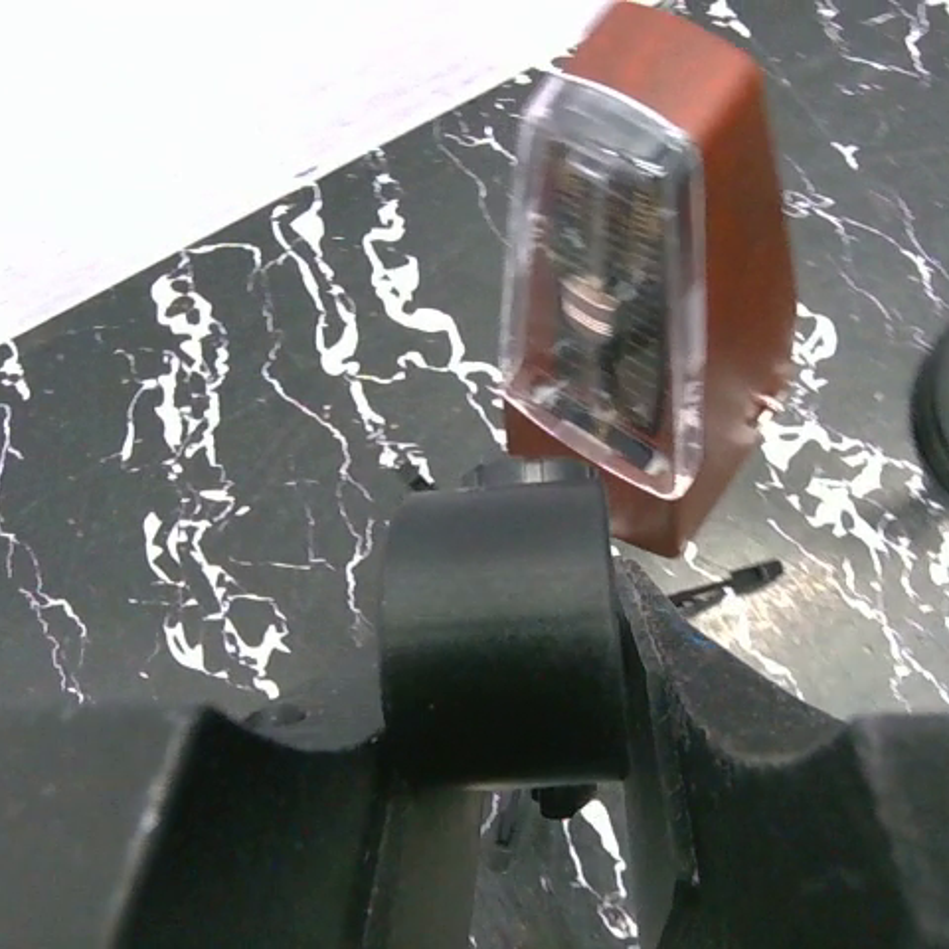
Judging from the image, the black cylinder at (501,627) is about 41 mm long.
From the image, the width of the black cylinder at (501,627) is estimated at 29 mm.
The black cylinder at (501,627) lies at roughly 93 mm from the camera.
